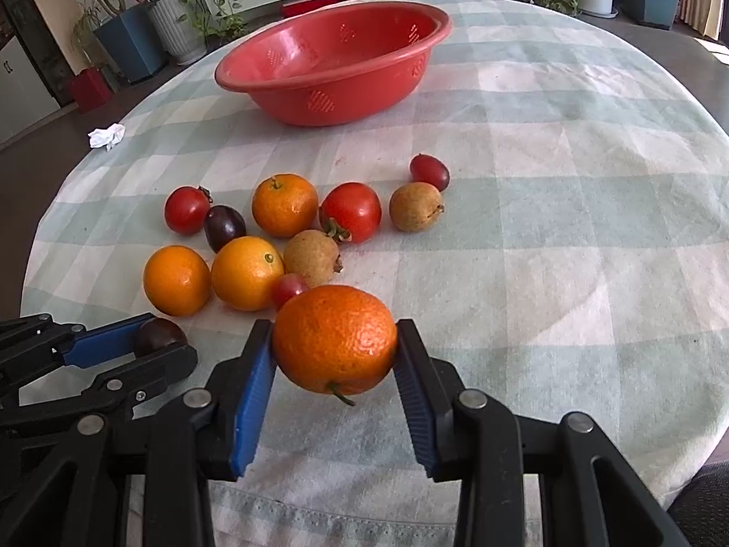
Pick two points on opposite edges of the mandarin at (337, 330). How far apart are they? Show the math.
True size ≈ 3.3 cm
Opposite edges: (319, 393), (350, 286)
Size in the image = √((350 - 319)² + (393 - 286)²) = 111 px
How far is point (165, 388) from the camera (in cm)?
14.7
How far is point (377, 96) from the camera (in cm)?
23.8
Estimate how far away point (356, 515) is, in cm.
10.7
